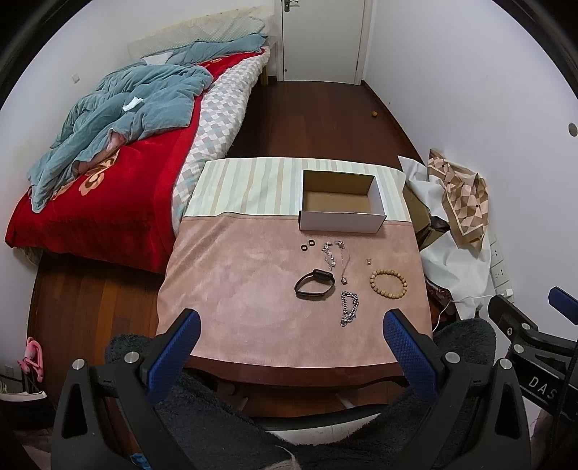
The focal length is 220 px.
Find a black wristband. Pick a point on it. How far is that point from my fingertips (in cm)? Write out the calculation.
Where the fingertips would meet: pixel (290, 303), depth ≈ 13.1 cm
Black wristband: pixel (318, 274), depth ≈ 41.4 cm
Forward = object depth − fingertip depth = 41.4 − 13.1 = 28.3 cm
Right of the fingertips ≈ 5.2 cm
Down from the fingertips ≈ 2.1 cm
Straight-line distance = √(forward² + right² + down²) = √(28.3² + 5.2² + 2.1²) = 28.9 cm
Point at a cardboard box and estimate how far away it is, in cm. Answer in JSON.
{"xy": [338, 201], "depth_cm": 52.7}
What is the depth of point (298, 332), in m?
0.384
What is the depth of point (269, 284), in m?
0.430
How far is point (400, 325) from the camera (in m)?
0.091
